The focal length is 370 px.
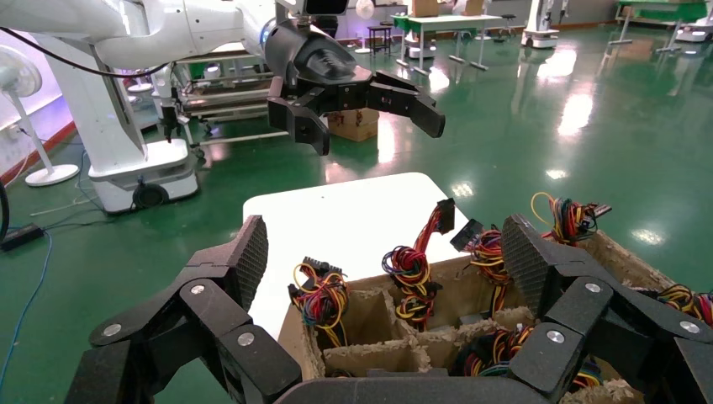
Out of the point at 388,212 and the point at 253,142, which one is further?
the point at 253,142

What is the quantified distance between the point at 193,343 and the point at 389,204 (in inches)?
38.91

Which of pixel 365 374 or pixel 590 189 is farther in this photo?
pixel 590 189

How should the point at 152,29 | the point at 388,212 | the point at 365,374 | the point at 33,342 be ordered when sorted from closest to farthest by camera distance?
the point at 365,374 < the point at 152,29 < the point at 388,212 < the point at 33,342

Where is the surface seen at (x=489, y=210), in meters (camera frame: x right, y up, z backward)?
(0.807, -0.029, -2.260)

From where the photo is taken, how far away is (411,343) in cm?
36.0

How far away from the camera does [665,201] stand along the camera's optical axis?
88.43 inches

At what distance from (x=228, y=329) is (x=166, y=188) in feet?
8.452

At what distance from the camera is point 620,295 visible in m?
0.098

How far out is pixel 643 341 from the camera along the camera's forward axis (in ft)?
0.297

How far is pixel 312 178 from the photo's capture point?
2.698 metres

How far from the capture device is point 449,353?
388 millimetres

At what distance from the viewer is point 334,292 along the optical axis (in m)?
0.353

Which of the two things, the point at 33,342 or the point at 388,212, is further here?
the point at 33,342

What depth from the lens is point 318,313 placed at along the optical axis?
0.345m

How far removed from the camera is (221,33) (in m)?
0.530

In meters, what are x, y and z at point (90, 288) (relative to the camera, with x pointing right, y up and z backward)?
(-1.267, -0.388, -1.715)

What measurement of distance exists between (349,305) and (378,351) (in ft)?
0.230

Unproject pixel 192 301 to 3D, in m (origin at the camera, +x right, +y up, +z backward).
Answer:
(-0.043, -0.025, -0.095)

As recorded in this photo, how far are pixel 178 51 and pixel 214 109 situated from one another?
279.3cm

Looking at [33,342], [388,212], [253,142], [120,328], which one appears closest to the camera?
[120,328]

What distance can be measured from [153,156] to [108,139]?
0.279m

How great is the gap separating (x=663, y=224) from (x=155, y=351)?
2647 millimetres
